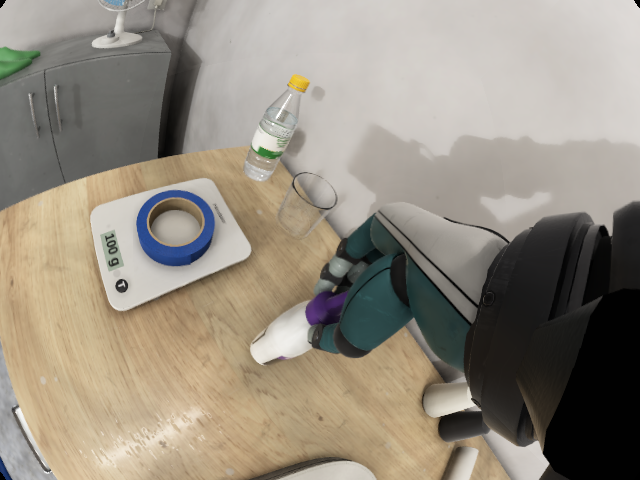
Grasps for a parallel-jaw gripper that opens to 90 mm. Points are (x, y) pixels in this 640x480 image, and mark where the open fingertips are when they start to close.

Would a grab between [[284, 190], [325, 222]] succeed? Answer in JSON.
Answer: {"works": true}

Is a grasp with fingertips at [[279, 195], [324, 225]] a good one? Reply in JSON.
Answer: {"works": true}

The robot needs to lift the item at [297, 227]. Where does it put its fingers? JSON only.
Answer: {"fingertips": [[279, 192], [321, 227]]}

